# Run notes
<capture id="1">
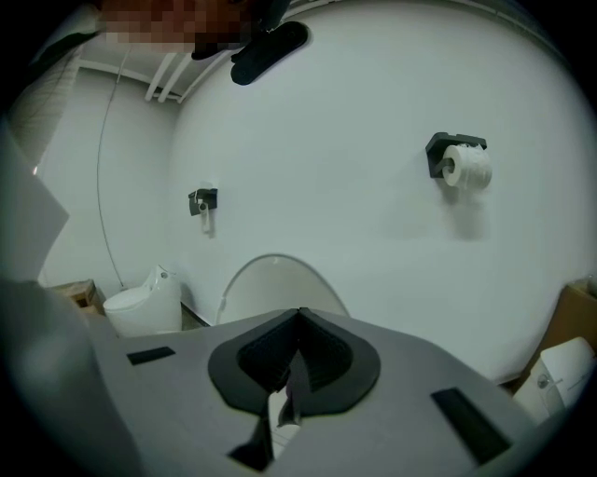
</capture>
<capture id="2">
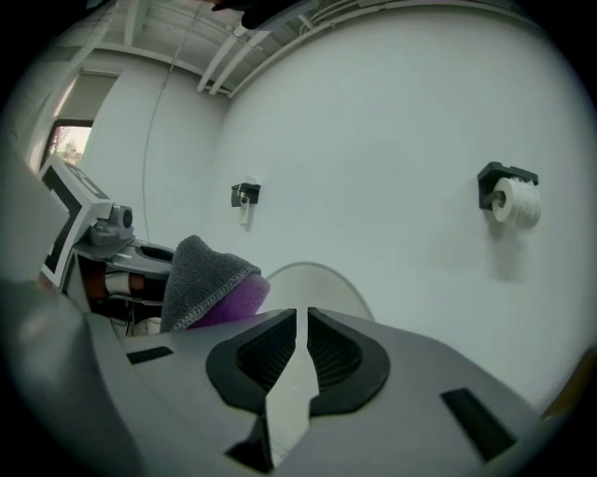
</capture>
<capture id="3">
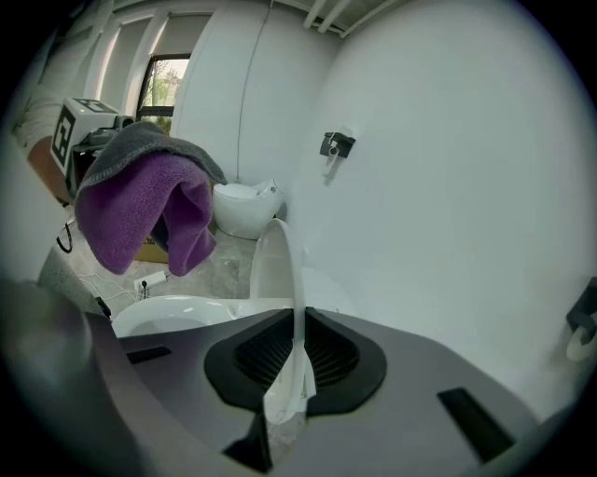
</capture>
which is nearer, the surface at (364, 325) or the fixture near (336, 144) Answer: Should be the surface at (364, 325).
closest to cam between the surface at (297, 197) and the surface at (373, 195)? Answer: The surface at (373, 195) is in front.
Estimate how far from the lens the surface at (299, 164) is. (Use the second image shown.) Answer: That's 23.6 inches.
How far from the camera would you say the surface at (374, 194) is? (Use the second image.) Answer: Its depth is about 16.1 inches.
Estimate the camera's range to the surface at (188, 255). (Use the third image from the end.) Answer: Estimated at 37.5 inches.
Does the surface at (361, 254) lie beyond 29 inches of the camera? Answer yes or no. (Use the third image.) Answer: No.
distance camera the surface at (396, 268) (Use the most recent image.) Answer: I'd say 14.9 inches.
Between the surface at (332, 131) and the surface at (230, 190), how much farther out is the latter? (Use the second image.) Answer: 21.0 inches behind.
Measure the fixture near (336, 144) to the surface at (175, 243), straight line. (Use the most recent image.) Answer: That's roughly 31.1 inches.
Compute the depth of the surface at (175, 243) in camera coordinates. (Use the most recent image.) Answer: The surface at (175, 243) sits about 4.4 inches away.
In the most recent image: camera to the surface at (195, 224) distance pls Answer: 4.5 inches.
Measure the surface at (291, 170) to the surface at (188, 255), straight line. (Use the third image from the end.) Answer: ~41.0 inches
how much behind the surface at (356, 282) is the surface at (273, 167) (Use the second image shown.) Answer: 10.6 inches farther.
